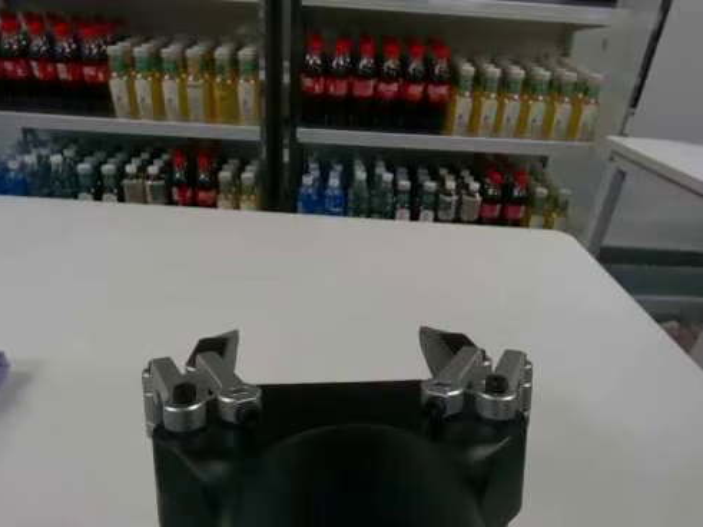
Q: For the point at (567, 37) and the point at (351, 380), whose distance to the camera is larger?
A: point at (567, 37)
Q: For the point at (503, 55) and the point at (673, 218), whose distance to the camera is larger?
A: point at (673, 218)
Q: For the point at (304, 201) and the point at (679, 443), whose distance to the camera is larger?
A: point at (304, 201)
